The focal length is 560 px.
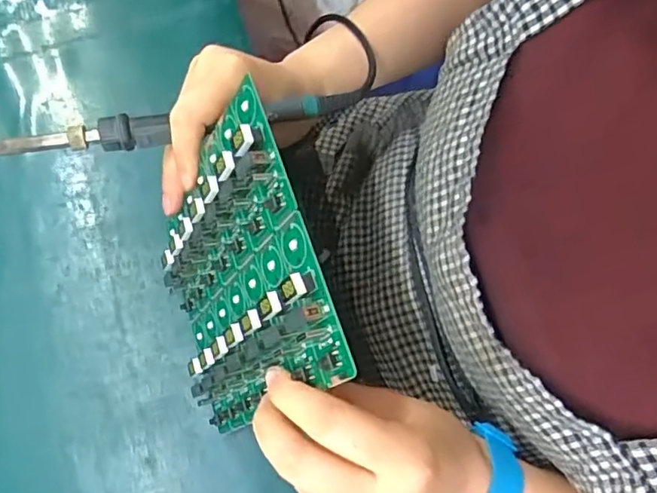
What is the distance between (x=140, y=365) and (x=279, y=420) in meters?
0.144

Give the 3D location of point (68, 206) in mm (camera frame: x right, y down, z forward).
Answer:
(-172, -27, 360)

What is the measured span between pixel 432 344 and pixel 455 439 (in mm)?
120

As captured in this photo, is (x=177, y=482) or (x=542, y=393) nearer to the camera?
(x=542, y=393)

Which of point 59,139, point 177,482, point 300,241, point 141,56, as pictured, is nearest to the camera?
point 300,241

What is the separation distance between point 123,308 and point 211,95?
0.148 metres

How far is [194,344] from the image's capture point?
1.109 ft

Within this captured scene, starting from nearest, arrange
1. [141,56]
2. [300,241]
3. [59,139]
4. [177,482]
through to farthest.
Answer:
[300,241] → [59,139] → [177,482] → [141,56]

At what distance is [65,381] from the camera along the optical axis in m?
0.331

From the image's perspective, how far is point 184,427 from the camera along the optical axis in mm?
331

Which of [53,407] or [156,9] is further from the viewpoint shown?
[156,9]

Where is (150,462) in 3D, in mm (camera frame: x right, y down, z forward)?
(-105, 127, 323)

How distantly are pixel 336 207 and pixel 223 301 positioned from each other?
172mm

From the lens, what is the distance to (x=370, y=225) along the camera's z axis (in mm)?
419

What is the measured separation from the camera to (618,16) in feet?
0.779

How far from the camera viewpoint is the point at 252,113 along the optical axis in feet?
0.803

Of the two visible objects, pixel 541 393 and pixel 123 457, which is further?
pixel 123 457

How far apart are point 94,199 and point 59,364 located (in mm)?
108

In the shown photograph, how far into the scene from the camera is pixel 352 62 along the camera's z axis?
358 mm

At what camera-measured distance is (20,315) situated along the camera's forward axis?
1.107ft

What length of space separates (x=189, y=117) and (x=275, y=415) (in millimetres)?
156

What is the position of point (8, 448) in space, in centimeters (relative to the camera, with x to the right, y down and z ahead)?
(-19.0, 12.0, 32.0)

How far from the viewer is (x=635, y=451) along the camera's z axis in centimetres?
23.2
